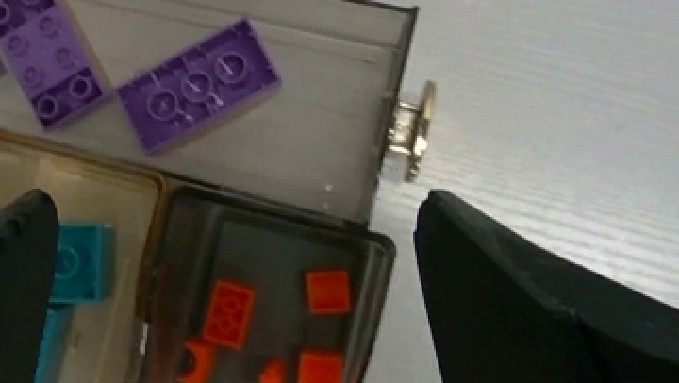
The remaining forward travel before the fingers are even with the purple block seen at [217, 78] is 12.9 cm.
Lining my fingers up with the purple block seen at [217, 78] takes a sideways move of 0.8 cm left.
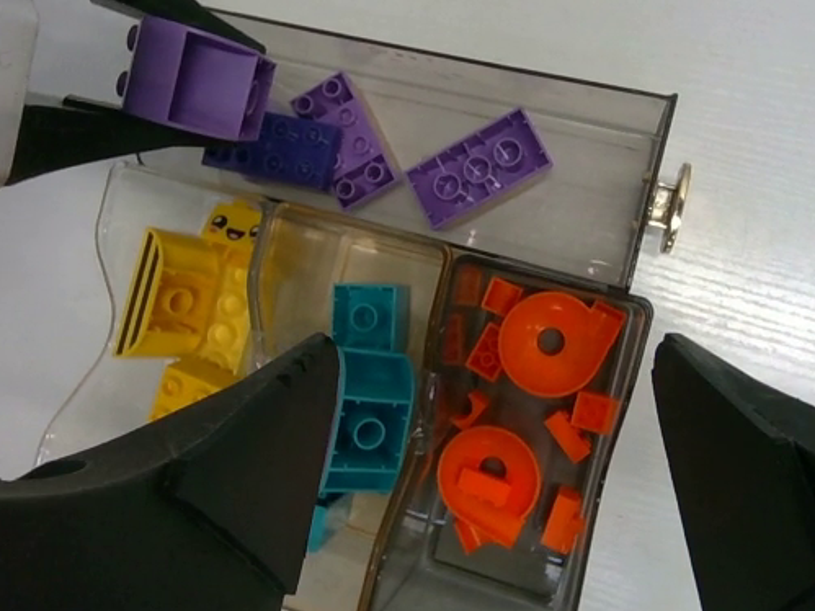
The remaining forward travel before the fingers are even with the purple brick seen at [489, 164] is 14.6 cm.
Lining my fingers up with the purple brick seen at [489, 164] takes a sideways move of 0.3 cm left.
